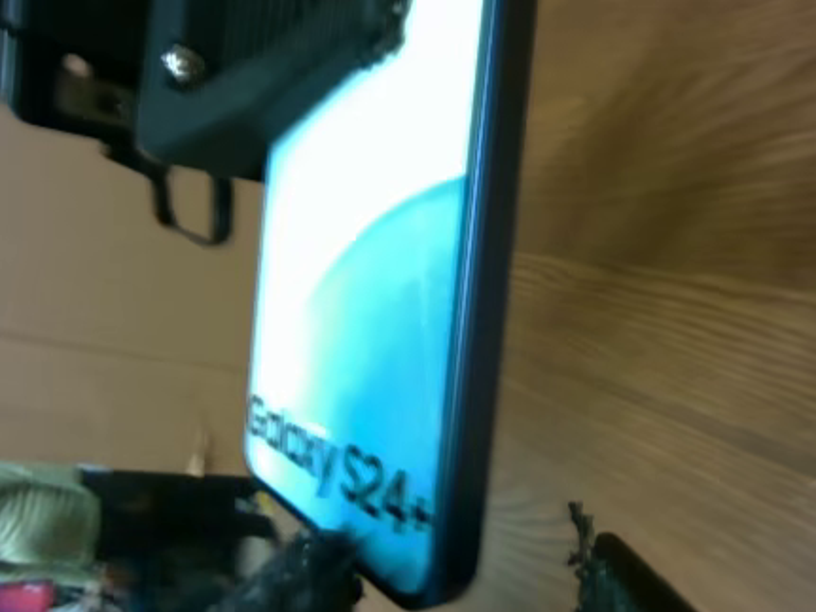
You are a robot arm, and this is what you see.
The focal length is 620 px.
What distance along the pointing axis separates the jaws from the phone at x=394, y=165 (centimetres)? About 1.8 centimetres
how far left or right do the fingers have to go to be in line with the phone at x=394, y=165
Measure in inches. Left by 0.4 inches
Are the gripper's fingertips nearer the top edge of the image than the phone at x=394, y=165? No
